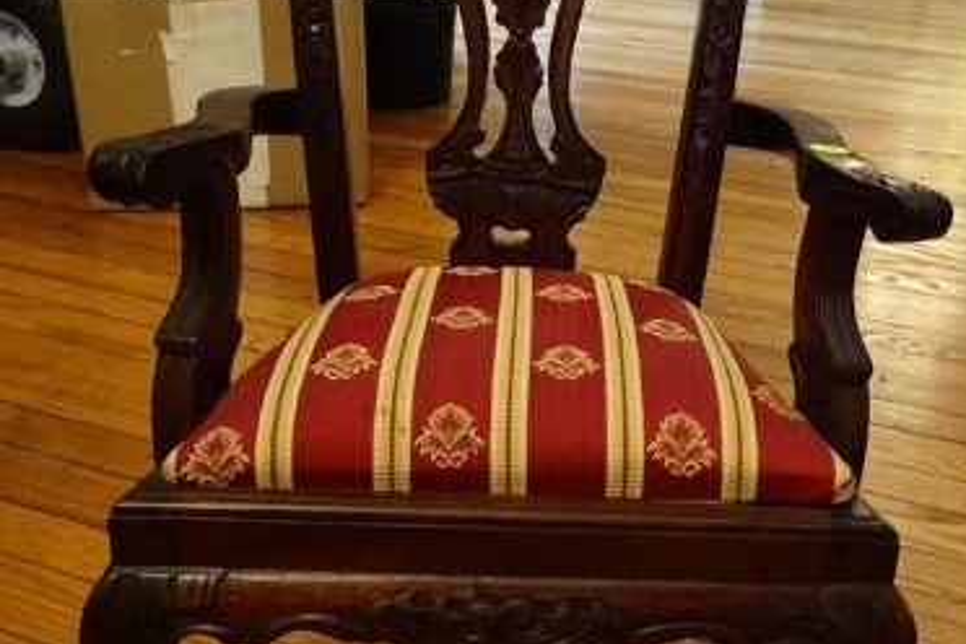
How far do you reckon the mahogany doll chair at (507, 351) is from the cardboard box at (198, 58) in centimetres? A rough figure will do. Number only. 102
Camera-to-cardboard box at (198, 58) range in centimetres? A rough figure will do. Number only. 203
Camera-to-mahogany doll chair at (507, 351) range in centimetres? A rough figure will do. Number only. 114
